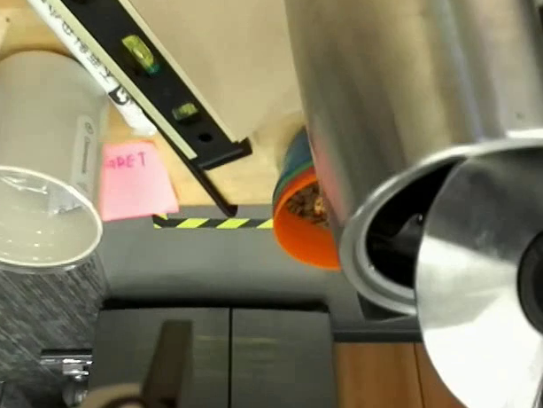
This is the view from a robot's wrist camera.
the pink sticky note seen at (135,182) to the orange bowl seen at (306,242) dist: 15.3cm
